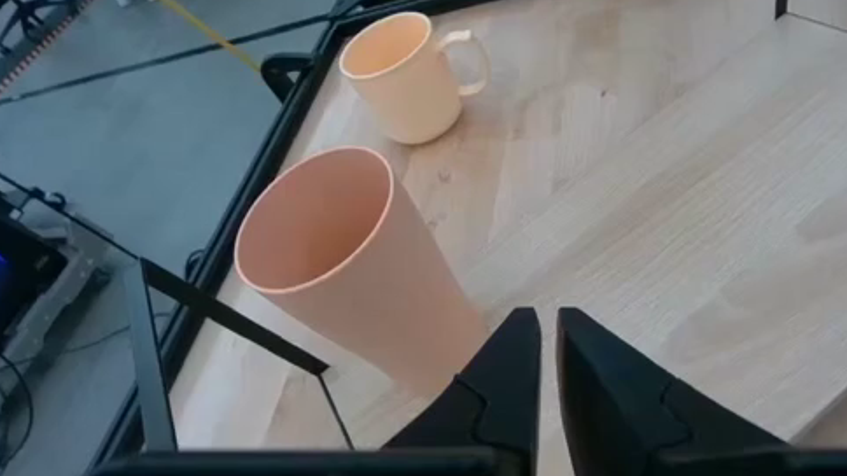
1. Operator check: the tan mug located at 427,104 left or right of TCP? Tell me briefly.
Left, as far as I can tell.
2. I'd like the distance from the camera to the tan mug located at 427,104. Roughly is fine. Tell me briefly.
49 cm or so.
